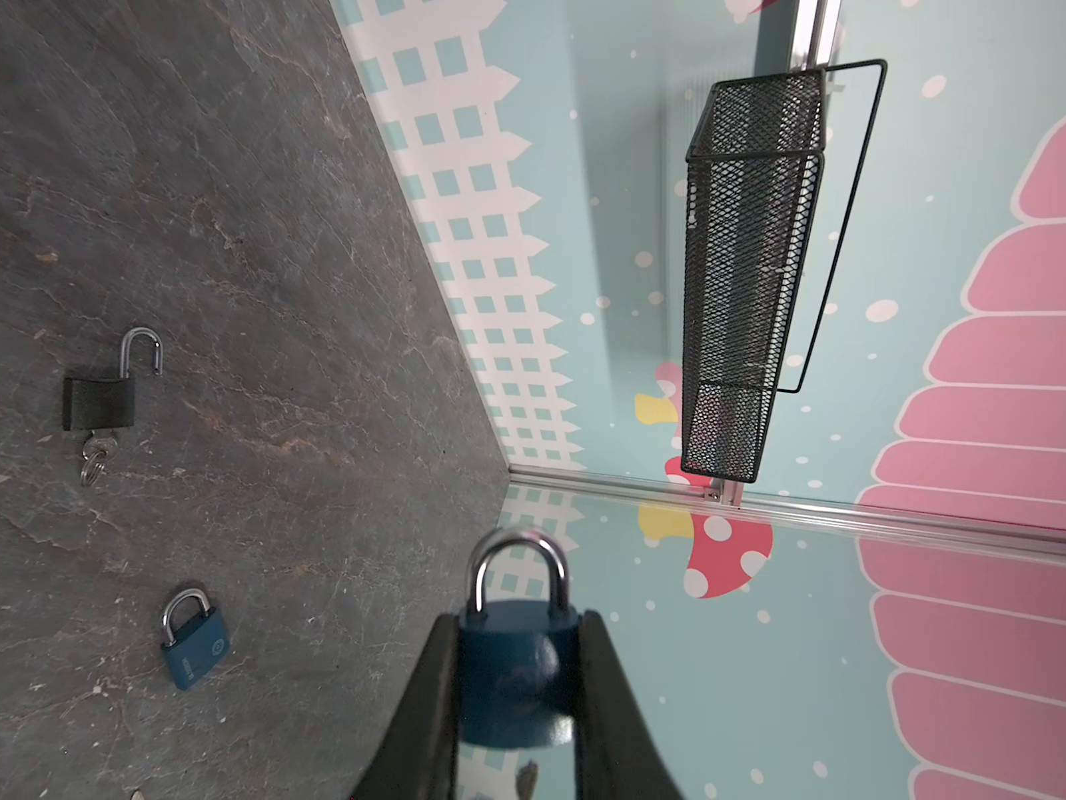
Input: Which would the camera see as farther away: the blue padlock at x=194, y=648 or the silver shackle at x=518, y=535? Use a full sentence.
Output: Of the blue padlock at x=194, y=648 and the silver shackle at x=518, y=535, the one sitting further away is the blue padlock.
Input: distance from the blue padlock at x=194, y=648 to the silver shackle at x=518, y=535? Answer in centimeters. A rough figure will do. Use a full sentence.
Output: Going straight from the blue padlock at x=194, y=648 to the silver shackle at x=518, y=535 covers 35 centimeters.
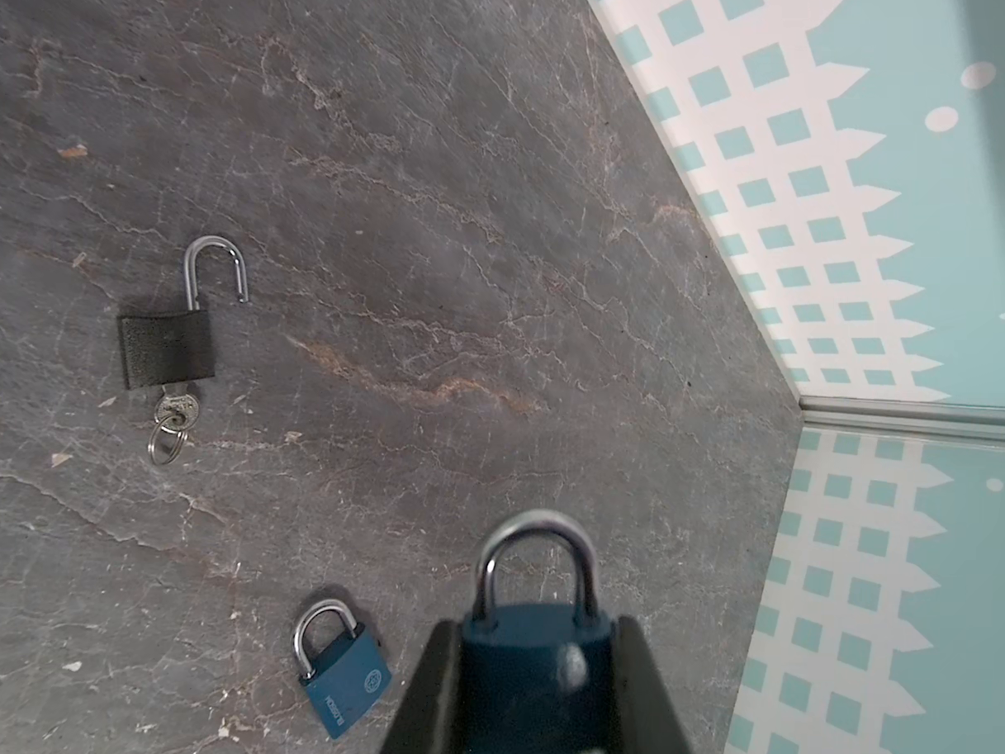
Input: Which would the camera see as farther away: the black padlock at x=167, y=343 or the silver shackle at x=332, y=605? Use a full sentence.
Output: Of the black padlock at x=167, y=343 and the silver shackle at x=332, y=605, the one sitting further away is the silver shackle.
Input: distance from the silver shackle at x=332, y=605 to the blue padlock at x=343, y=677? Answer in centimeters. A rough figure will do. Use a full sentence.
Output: Going straight from the silver shackle at x=332, y=605 to the blue padlock at x=343, y=677 covers 3 centimeters.
